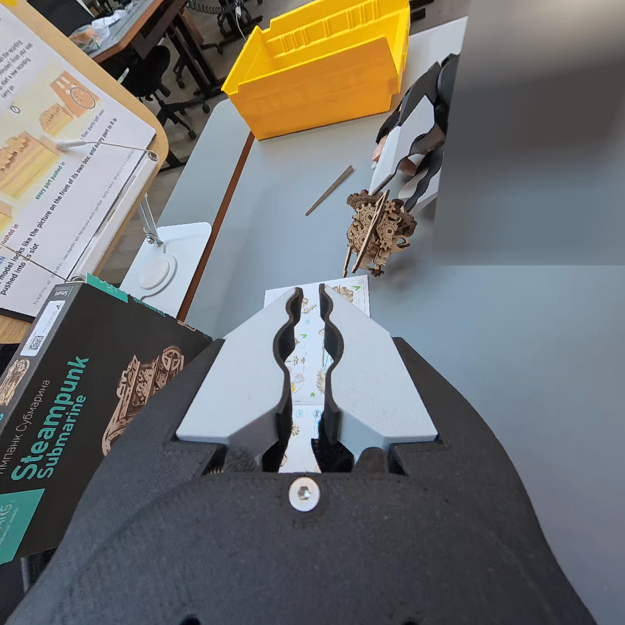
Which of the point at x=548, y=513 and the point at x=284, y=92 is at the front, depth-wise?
The point at x=548, y=513
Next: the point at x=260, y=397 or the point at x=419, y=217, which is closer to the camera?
The point at x=260, y=397
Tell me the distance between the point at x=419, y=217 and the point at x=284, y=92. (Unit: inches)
Roughly 12.8 in
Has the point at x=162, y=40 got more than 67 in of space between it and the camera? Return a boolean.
True
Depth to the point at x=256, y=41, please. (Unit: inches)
Roughly 20.8 in
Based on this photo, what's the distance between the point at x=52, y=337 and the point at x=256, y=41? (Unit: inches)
Roughly 26.0 in
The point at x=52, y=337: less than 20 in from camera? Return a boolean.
True
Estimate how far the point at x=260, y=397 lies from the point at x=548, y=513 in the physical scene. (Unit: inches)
Roughly 9.9 in
